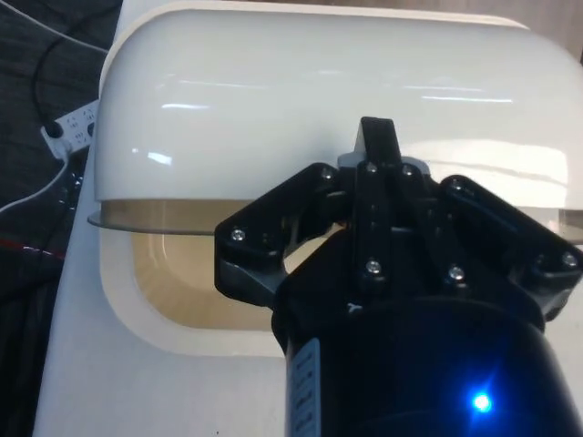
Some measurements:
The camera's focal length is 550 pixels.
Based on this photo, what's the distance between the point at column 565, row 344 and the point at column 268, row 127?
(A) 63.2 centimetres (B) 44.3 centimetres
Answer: (B)
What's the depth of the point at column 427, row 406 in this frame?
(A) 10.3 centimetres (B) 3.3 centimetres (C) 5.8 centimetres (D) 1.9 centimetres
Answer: (A)
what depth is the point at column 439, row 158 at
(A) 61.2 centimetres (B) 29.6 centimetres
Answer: (B)
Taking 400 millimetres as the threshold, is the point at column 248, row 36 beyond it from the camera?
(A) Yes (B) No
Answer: (B)
